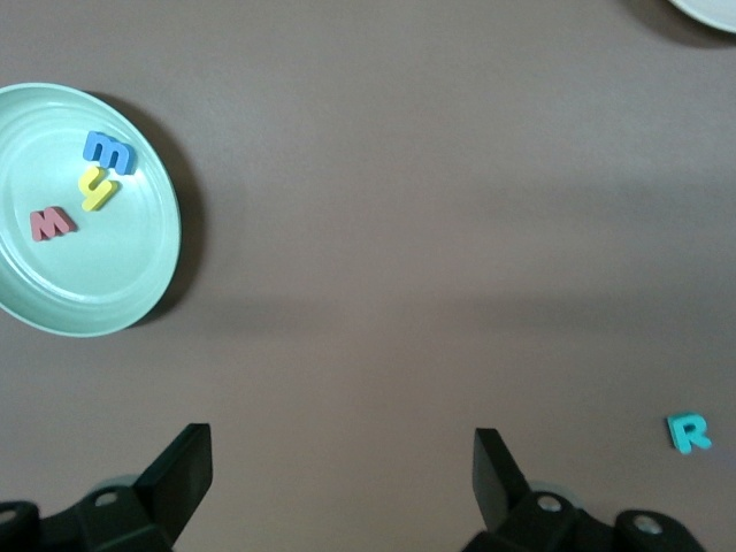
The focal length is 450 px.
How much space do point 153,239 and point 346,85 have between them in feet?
0.654

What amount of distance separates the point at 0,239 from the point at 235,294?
205mm

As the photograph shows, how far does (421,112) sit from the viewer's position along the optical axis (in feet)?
1.091

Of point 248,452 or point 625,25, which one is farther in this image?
point 248,452

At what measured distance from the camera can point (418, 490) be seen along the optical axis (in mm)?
415

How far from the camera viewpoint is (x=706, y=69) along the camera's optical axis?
311 millimetres

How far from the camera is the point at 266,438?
1.357 ft

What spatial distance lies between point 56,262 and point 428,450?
365 mm

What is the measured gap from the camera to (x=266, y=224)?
363mm

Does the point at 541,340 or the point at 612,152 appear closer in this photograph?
the point at 612,152

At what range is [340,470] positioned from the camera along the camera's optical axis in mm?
416

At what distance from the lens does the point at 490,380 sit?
1.253 ft

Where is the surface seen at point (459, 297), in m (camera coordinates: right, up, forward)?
(0.072, -0.013, 0.366)

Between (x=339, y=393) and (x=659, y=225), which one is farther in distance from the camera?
(x=339, y=393)

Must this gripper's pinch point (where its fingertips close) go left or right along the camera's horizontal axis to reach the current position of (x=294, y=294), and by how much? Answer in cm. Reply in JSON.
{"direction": "left", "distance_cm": 5.4}

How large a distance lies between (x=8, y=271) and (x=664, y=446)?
58.7cm

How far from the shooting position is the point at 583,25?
12.22 inches

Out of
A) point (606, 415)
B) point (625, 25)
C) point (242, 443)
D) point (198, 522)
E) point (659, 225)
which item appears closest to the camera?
point (625, 25)

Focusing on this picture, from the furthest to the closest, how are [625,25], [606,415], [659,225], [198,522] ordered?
1. [198,522]
2. [606,415]
3. [659,225]
4. [625,25]

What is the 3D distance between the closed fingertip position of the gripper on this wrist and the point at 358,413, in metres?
0.242

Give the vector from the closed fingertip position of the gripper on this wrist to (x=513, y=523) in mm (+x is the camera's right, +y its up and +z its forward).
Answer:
(42, 8, -66)

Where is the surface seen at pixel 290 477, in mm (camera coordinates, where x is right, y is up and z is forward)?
(-77, -187, 422)

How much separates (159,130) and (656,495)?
0.529 metres

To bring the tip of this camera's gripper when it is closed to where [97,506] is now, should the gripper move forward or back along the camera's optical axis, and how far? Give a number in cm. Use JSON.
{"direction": "back", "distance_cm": 6.3}

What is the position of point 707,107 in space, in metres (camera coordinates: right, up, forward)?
(0.241, 0.125, 0.317)

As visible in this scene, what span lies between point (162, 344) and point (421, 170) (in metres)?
0.272

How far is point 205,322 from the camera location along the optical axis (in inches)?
15.31
